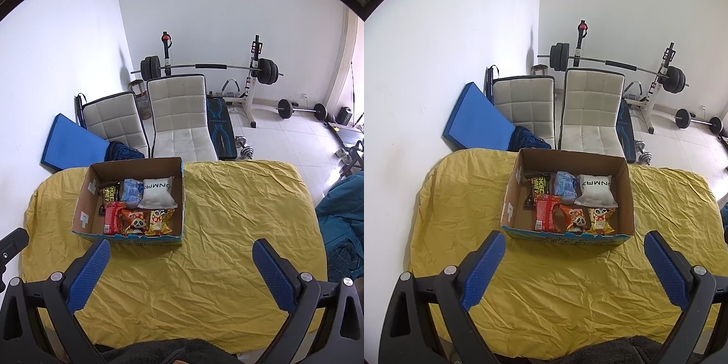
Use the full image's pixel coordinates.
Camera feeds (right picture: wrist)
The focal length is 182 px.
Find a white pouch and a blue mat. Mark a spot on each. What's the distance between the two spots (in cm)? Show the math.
White pouch: pixel (595, 190), depth ≈ 52.8 cm
Blue mat: pixel (475, 118), depth ≈ 70.3 cm
Difference across the image ≈ 59.2 cm
Depth difference = 70.3 - 52.8 = 17.5 cm
Total distance = √(difference across the image² + depth difference²) = √(59.2² + 17.5²) = 61.7 cm
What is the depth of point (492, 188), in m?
0.565
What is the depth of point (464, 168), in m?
0.583
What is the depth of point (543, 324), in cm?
35.9
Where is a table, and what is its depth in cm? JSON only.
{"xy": [567, 290], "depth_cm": 42.4}
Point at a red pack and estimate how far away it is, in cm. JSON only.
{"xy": [544, 213], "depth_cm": 49.9}
